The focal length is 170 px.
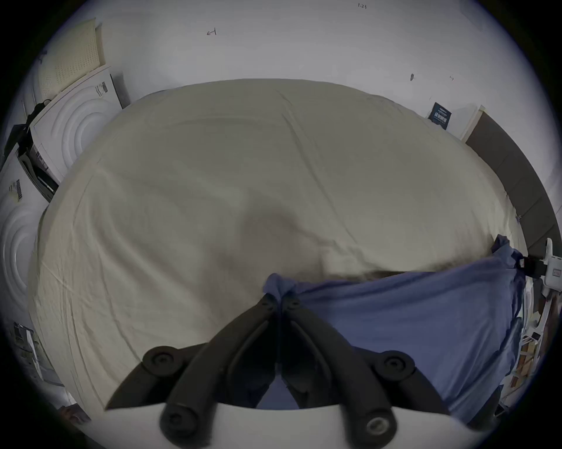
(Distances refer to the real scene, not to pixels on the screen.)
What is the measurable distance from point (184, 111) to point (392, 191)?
46.1 cm

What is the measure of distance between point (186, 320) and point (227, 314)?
0.038 meters

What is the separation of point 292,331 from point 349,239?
10.1 centimetres

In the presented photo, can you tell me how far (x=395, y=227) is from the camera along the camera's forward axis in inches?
6.17

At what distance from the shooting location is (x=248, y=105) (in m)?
0.295

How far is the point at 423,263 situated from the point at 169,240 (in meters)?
0.268

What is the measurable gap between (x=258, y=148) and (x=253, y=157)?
2.2 centimetres

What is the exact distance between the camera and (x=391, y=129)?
301mm

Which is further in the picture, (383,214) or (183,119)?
(183,119)

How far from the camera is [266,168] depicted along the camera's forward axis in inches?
7.32

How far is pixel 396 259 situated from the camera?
0.455 feet

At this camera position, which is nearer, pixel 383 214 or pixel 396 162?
pixel 383 214

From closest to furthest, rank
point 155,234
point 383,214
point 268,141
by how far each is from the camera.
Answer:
point 155,234 → point 383,214 → point 268,141

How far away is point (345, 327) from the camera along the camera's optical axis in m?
0.128

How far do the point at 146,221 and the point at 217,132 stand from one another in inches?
6.84

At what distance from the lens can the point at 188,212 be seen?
0.152 m

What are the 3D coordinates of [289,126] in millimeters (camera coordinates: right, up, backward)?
(14, 166, -245)

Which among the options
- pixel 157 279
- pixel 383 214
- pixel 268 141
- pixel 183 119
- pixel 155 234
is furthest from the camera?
pixel 183 119

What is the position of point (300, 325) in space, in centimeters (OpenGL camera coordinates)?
(1.0, -5.0, -7.3)

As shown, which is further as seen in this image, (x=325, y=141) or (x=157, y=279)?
(x=325, y=141)

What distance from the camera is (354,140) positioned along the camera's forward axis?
23.9 centimetres

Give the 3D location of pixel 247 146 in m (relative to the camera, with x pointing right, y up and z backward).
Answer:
(-0.046, 0.107, -0.207)

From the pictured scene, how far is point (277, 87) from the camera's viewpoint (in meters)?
0.413
